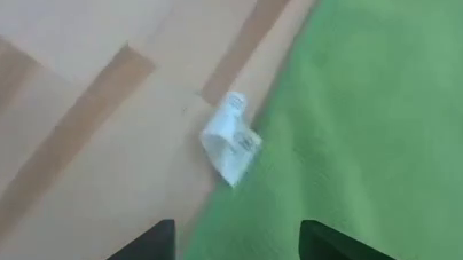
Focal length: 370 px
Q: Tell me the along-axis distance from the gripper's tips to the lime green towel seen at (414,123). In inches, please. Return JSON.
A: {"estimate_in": 2.6}
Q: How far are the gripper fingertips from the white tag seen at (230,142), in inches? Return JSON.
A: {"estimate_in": 1.8}
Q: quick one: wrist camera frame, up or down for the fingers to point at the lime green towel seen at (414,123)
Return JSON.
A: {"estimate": "up"}
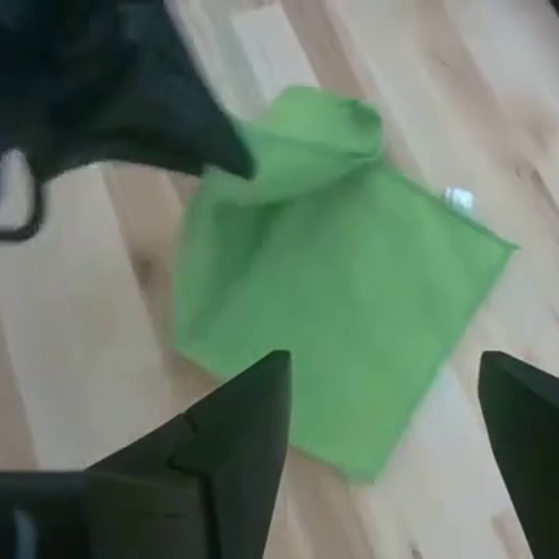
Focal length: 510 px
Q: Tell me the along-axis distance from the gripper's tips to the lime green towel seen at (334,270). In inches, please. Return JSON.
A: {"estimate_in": 9.2}
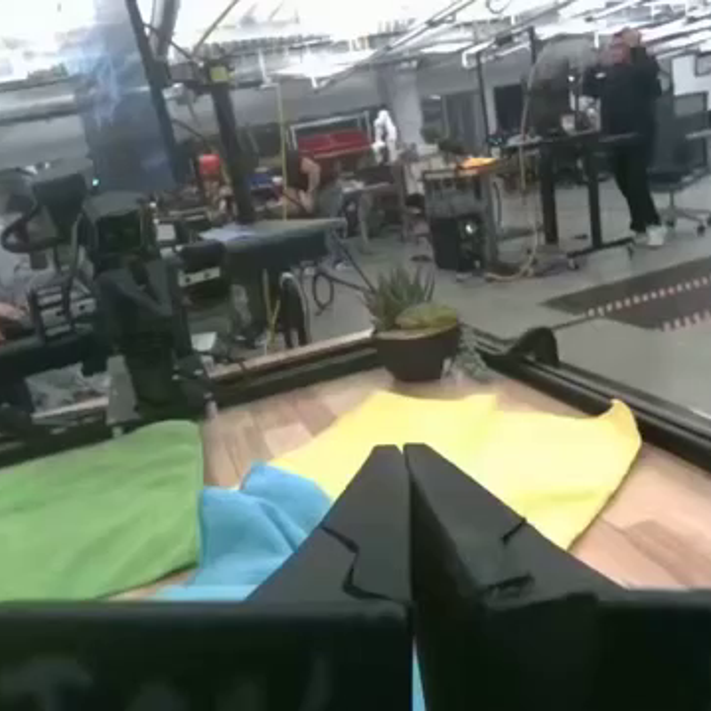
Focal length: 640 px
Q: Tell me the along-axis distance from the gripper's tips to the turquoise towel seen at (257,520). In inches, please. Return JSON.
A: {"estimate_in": 9.9}
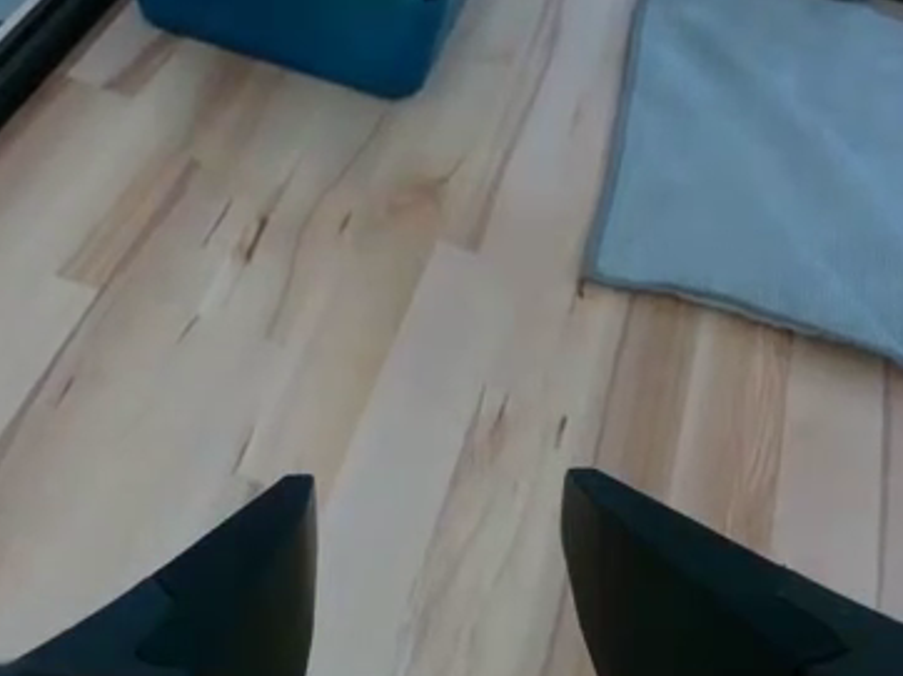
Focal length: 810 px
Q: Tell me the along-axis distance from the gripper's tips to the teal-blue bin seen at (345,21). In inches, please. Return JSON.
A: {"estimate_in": 13.7}
